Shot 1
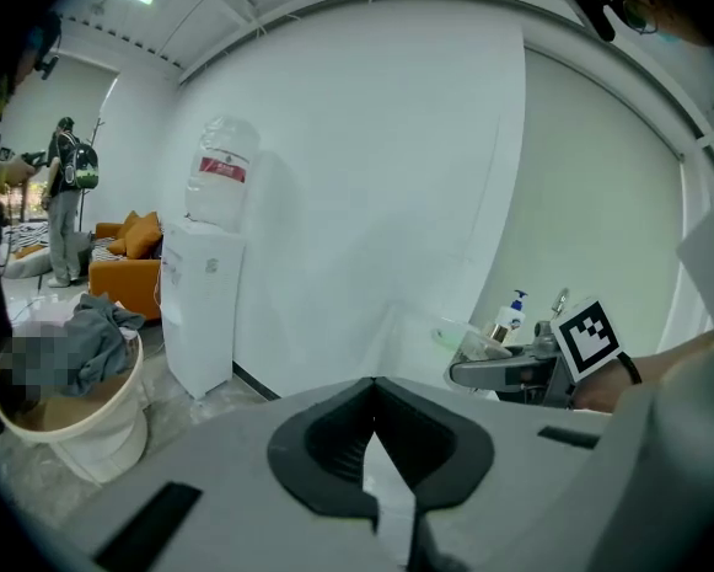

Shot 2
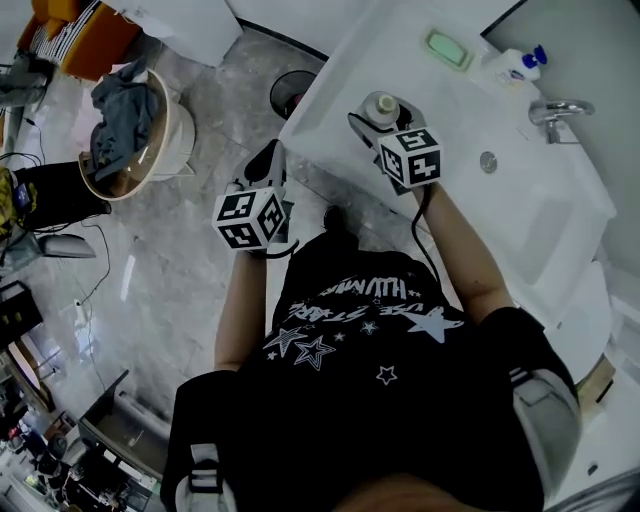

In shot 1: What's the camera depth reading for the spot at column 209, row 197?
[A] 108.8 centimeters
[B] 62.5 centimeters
[B]
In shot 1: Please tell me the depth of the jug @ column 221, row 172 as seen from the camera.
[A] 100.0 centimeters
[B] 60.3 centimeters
[B]
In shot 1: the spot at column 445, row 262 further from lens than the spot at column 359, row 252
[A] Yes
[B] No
[B]
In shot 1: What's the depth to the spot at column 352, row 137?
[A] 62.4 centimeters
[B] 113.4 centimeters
[A]
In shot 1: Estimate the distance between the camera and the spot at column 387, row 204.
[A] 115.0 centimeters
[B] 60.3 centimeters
[B]
